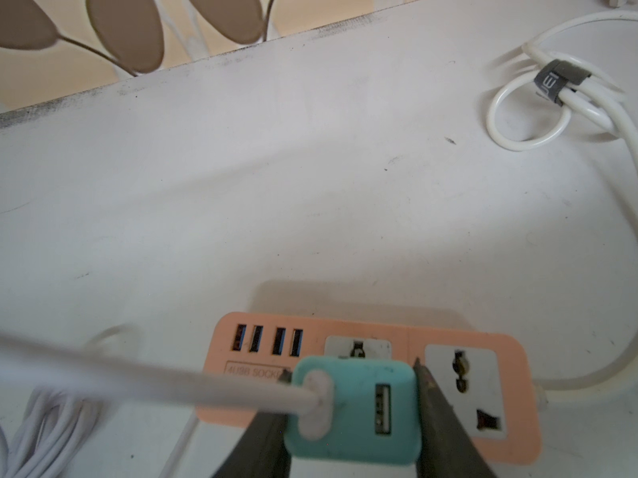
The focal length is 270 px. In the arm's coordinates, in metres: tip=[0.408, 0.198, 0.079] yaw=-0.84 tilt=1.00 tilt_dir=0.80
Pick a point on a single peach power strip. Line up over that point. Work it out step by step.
Single peach power strip: at (518, 392)
Spot straight below the gripper: (350, 387)
Offset right in the picture ≈ 0.074 m
Offset up in the picture ≈ 0.000 m
Picture right, in the arm's axes = (cos(yaw), sin(yaw)) = (cos(-0.84), sin(-0.84)) = (0.667, -0.745)
Picture up, in the arm's axes = (-sin(yaw), cos(yaw)) = (0.745, 0.667)
Move = offset right · picture right + offset up · picture up = 0.074 · (0.667, -0.745) + 0.000 · (0.745, 0.667) = (0.049, -0.055) m
Goal = tip + move = (0.408, 0.198) + (0.049, -0.055) = (0.457, 0.143) m
Length of the move = √(0.049² + (-0.055)²) = 0.074 m
Lined up before the move (within 0.02 m)? 0.074 ≥ 0.02, so no
